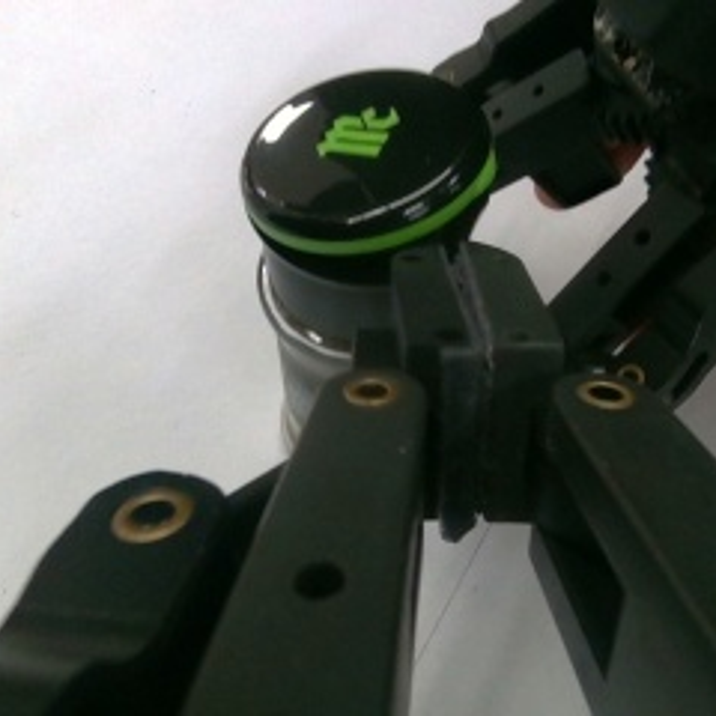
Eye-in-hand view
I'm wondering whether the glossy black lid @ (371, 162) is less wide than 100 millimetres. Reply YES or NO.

YES.

